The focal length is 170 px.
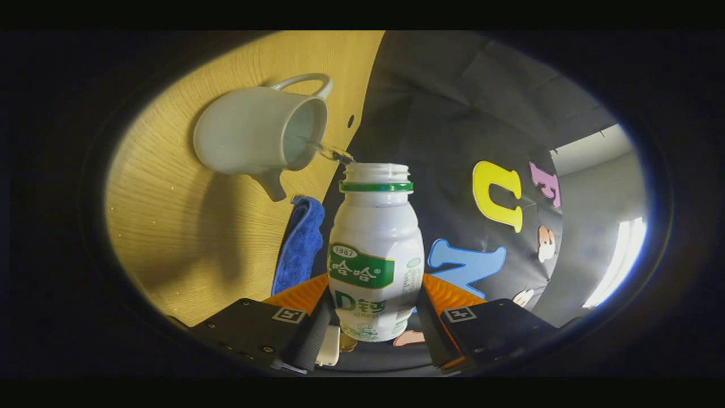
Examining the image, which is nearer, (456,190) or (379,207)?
(379,207)

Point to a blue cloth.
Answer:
(297, 246)

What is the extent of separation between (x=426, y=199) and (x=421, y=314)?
0.477 meters

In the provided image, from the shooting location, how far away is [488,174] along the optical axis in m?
0.482

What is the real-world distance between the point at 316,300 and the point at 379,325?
51 mm

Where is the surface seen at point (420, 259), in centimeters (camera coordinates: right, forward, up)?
(3.6, 9.9, -2.9)

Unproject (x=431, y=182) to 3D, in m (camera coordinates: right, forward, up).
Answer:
(0.228, 0.524, 0.131)

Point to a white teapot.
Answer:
[249, 133]

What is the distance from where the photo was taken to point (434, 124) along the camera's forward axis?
499 millimetres

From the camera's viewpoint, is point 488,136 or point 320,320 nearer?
point 320,320

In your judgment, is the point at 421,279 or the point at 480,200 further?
the point at 480,200

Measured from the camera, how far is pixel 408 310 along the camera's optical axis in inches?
4.23

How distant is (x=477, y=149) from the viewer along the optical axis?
0.488 m

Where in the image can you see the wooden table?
(170, 226)

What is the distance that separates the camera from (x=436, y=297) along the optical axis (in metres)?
0.092

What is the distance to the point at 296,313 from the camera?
7.0 cm

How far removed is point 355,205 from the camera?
9.0 cm

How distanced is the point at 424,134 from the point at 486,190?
1.066 feet

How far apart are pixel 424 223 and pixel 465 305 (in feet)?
1.513

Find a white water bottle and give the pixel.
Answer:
(375, 255)

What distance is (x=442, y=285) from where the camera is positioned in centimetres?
10.8
